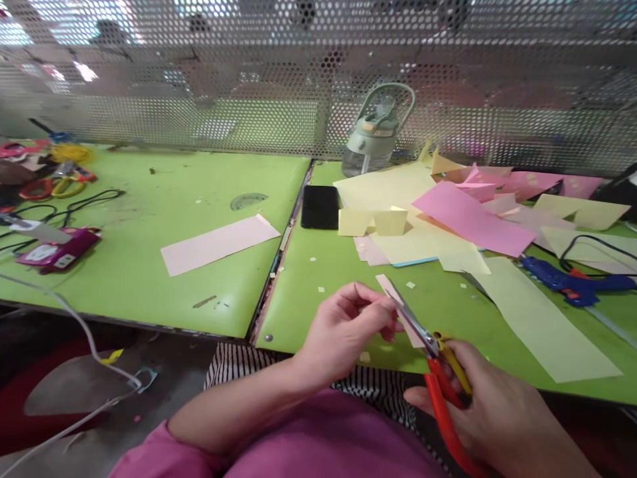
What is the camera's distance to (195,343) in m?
0.941

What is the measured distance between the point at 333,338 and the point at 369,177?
45.2 cm

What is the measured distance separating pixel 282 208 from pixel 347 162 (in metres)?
0.230

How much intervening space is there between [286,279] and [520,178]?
590mm

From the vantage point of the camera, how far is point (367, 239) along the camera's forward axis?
395 millimetres

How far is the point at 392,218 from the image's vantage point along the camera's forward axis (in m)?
0.392

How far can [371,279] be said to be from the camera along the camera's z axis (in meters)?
0.342

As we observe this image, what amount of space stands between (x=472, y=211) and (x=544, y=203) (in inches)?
7.22

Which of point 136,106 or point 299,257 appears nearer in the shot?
point 299,257

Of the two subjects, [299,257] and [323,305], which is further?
[299,257]

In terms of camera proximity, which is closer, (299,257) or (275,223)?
(299,257)

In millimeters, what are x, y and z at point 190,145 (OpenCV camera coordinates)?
(-396, -380, 611)

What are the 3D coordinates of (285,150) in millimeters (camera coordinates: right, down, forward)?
(-99, -341, 605)

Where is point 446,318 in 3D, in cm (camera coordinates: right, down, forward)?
(17.5, 14.5, 30.9)

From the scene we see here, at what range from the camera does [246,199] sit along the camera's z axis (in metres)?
0.455

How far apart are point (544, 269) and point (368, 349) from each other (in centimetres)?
33.1

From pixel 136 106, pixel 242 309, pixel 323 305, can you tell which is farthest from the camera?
pixel 136 106

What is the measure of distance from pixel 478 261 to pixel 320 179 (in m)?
0.391

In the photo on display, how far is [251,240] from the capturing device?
1.176 ft

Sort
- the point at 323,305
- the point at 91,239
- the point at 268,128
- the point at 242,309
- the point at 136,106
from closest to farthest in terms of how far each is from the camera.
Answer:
the point at 323,305, the point at 242,309, the point at 91,239, the point at 268,128, the point at 136,106

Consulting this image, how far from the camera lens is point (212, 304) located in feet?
0.946

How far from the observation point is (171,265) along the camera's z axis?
1.077 ft

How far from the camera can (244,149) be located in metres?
0.607
